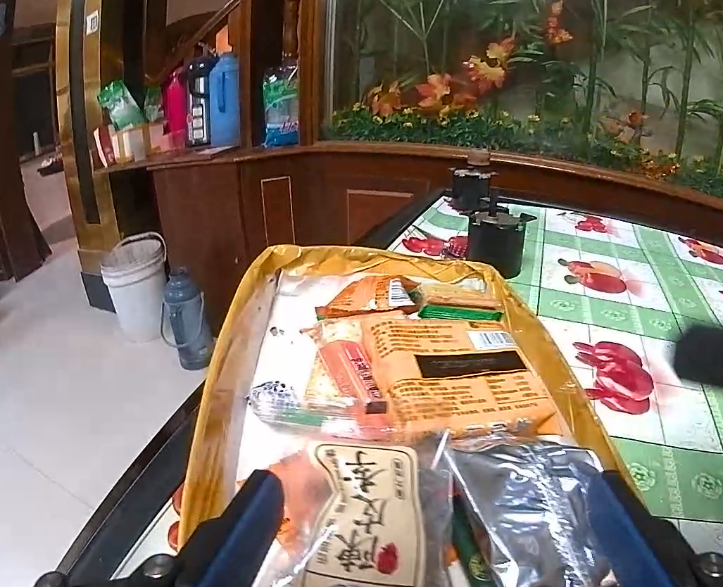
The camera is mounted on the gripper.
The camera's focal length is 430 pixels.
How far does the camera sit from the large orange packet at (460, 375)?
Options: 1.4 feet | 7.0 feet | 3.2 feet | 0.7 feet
0.7 feet
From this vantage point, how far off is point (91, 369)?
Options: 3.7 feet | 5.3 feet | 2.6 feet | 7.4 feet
5.3 feet
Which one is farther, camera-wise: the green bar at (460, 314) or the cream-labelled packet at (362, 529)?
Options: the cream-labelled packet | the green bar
the green bar
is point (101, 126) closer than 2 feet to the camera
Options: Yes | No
No
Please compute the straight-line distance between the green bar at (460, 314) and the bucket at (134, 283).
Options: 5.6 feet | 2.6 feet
5.6 feet
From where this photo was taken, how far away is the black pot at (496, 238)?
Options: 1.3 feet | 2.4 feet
1.3 feet
